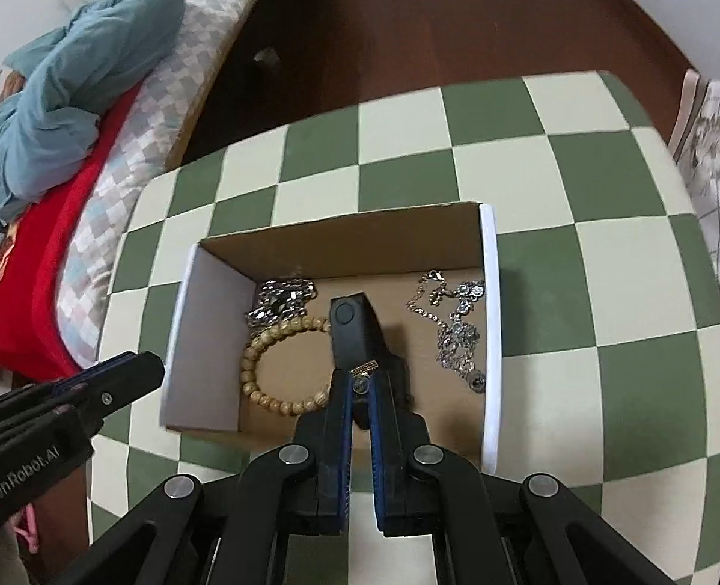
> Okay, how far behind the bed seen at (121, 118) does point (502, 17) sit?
431 millimeters
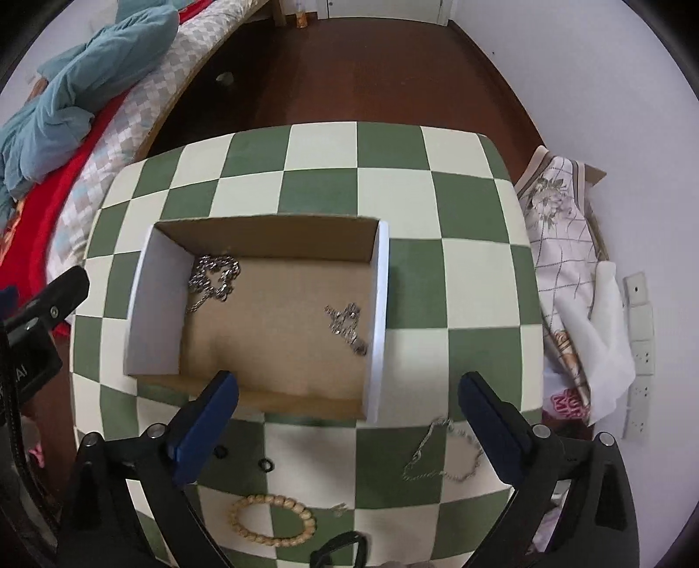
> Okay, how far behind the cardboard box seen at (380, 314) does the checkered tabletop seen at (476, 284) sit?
76 millimeters
